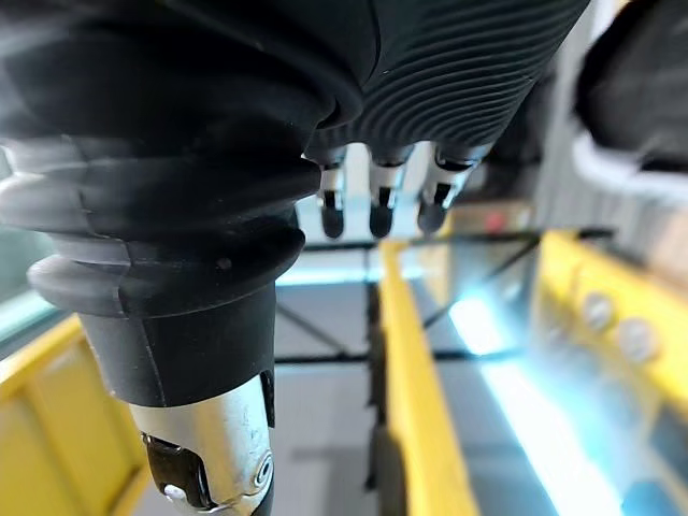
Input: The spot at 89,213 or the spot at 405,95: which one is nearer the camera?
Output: spot at 89,213
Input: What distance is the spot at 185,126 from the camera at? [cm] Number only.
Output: 4.6
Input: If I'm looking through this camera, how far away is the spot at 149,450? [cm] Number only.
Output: 7.9
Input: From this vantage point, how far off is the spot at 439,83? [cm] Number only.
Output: 7.5
